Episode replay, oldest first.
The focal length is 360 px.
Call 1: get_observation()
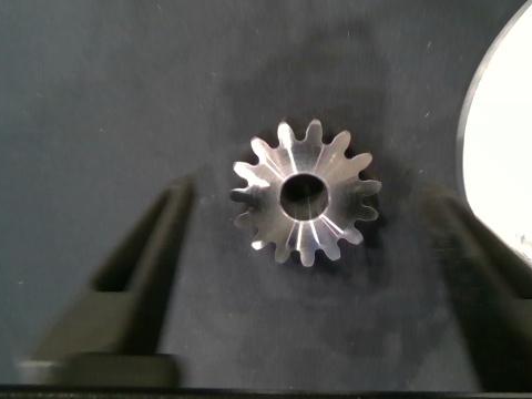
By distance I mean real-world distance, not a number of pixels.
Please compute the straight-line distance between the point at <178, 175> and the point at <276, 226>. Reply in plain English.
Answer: The Euclidean distance from the point at <178, 175> to the point at <276, 226> measures 5.3 cm.
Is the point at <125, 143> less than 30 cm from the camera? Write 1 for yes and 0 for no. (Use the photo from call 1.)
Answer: 1
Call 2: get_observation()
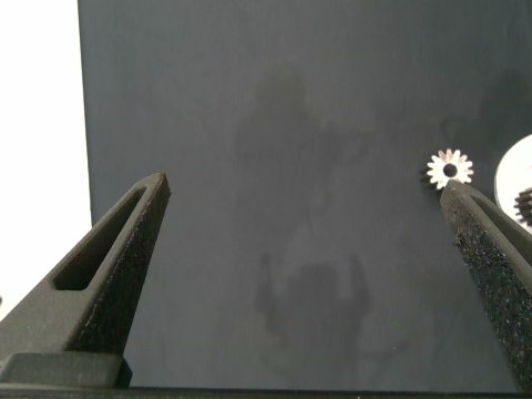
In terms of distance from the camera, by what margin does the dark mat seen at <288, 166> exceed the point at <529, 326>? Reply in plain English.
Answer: The distance from the camera to the dark mat seen at <288, 166> exceeds that to the point at <529, 326> by 37.8 cm.
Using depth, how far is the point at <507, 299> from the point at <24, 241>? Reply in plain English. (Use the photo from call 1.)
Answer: The estimated distance from the point at <24, 241> to the point at <507, 299> is 18.4 cm.
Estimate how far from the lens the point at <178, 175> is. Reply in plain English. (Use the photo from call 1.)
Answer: The distance between the lens and the point at <178, 175> is 15.0 cm.
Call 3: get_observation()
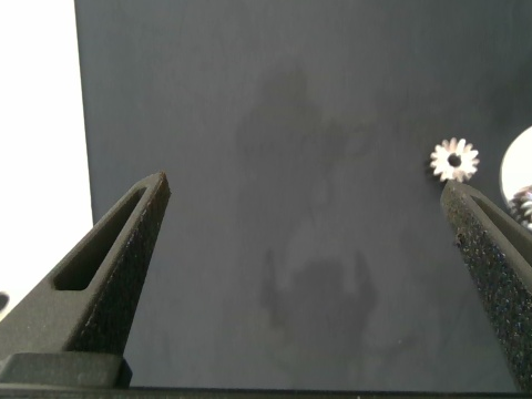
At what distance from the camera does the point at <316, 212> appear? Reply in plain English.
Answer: The camera depth at the point at <316, 212> is 43.9 cm.
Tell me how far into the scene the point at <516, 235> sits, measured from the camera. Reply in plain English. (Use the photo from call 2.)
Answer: The point at <516, 235> appears at a camera distance of 9.6 cm.
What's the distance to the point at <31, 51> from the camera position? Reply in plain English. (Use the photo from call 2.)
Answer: The photo places the point at <31, 51> at a depth of 53.2 cm.
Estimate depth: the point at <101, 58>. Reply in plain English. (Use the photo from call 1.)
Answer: The point at <101, 58> sits 13.8 cm from the camera.
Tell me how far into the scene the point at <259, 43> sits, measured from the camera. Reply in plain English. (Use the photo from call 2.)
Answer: The range from the camera to the point at <259, 43> is 48.6 cm.
